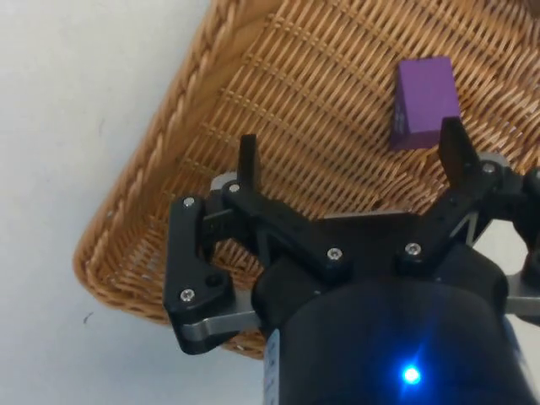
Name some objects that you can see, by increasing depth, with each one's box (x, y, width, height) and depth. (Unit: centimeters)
- purple block: [391, 57, 70, 93]; 29.0 cm
- brown wicker basket: [74, 0, 466, 323]; 30.6 cm

